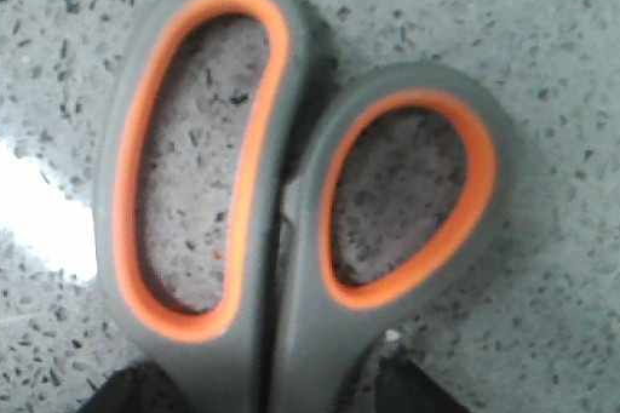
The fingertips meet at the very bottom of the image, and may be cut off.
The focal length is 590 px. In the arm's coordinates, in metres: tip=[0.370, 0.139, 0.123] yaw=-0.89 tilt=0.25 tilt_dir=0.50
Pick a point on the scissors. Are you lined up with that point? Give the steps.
Scissors: at (258, 363)
Spot straight below the gripper: (267, 404)
Offset right in the image ≈ -0.002 m
Offset up in the image ≈ 0.008 m
Image right, in the arm's axes = (cos(yaw), sin(yaw)) = (cos(-0.89), sin(-0.89)) = (0.629, -0.777)
Image up, in the arm's axes = (-sin(yaw), cos(yaw)) = (0.777, 0.629)
Move = offset right × image right + offset up × image up = -0.002 × (0.629, -0.777) + 0.008 × (0.777, 0.629) = (0.005, 0.007) m
Target = tip + move = (0.370, 0.139) + (0.005, 0.007) = (0.375, 0.146) m
Length of the move = √(0.005² + 0.007²) = 0.009 m
Lined up (within 0.02 m)? 0.009 < 0.02, so yes
